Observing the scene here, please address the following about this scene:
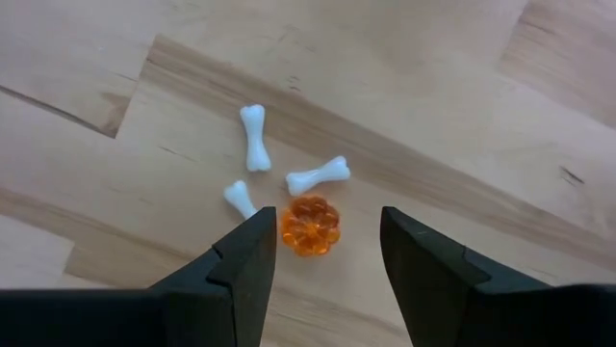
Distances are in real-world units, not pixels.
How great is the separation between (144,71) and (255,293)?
0.094 metres

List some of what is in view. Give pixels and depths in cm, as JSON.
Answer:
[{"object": "small orange pumpkin", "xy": [310, 226], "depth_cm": 12.2}]

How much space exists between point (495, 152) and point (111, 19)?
161mm

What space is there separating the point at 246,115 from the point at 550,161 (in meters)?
0.129

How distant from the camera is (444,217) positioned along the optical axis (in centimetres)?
13.1

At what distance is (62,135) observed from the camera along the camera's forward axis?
0.118 metres

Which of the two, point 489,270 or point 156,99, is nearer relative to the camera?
point 489,270

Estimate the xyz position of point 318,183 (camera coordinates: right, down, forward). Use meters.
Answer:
(0.005, 0.005, 0.126)

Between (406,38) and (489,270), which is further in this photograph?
(406,38)

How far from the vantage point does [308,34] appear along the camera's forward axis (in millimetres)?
121

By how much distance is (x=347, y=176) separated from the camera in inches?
4.89

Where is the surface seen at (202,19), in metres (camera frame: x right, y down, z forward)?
(-0.039, -0.057, 0.118)

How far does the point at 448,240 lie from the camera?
8.0 centimetres

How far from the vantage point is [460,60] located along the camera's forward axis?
0.412 ft

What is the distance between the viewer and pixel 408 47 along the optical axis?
12.4cm

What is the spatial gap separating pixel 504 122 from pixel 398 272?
3.29 inches

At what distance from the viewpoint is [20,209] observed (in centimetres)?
12.0
